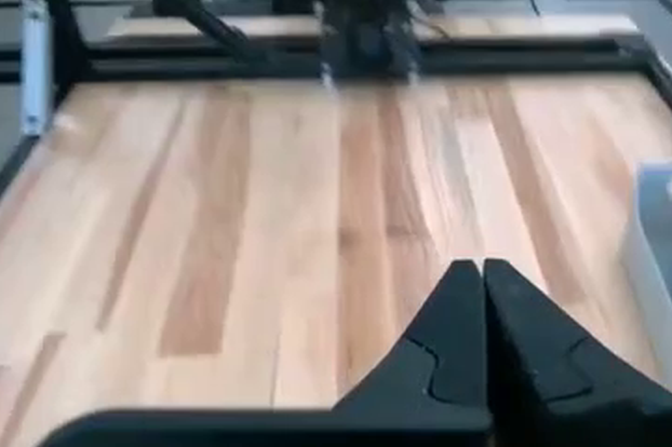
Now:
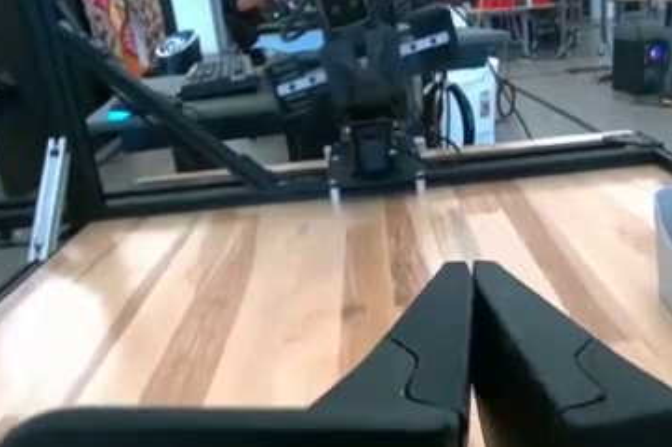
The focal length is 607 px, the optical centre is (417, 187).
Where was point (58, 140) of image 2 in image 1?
[37, 2]
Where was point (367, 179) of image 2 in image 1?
[360, 69]
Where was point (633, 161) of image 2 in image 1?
[624, 68]
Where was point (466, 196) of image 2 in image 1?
[457, 93]
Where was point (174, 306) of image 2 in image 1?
[181, 212]
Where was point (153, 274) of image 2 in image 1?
[155, 165]
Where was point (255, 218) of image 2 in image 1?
[248, 99]
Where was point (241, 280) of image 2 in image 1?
[241, 185]
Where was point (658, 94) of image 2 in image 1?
out of view
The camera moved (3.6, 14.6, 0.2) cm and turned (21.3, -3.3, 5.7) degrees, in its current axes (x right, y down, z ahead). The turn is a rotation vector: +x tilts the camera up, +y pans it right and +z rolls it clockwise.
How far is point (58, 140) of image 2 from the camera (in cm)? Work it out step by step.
In image 1: (37, 2)
Lens distortion: small
Without the rotation = (37, 2) rotated by (-21.3, 3.3, -5.7) degrees = (90, 269)
Disparity in y = 269 - 140 = 129 px
Pixels from centre = 269 - 187 = 82 px
Depth = (focal length × move down - pixels from centre × move ahead) / disparity = (607 × 14.6 - 82 × 0.2) / 129 = (8862.2 - 16.4) / 129 = 8845.8 / 129 = 68.6 cm
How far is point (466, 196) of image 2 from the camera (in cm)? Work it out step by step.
In image 1: (457, 93)
Lens distortion: small
Without the rotation = (457, 93) rotated by (-21.3, 3.3, -5.7) degrees = (495, 316)
Disparity in y = 316 - 196 = 120 px
Pixels from centre = 316 - 187 = 129 px
Depth = (focal length × move down - pixels from centre × move ahead) / disparity = (607 × 14.6 - 129 × 0.2) / 120 = (8862.2 - 25.8) / 120 = 8836.4 / 120 = 73.6 cm
